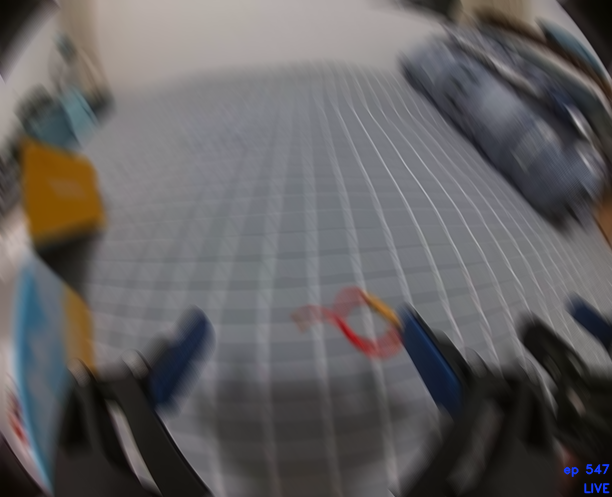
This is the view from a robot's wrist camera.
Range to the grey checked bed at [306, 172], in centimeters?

38.6 centimetres

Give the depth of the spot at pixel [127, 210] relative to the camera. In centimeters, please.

32.2 centimetres

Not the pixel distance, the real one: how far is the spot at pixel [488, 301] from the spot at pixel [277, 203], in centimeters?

31.7 centimetres

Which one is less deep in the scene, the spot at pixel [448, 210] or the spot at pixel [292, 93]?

The spot at pixel [448, 210]

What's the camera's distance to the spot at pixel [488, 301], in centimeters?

22.5 centimetres

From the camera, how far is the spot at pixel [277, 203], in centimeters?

32.8 centimetres

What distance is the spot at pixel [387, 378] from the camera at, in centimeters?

18.0 centimetres

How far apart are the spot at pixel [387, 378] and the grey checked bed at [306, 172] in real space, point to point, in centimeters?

33.1 centimetres

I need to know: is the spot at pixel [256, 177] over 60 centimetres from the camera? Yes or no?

No

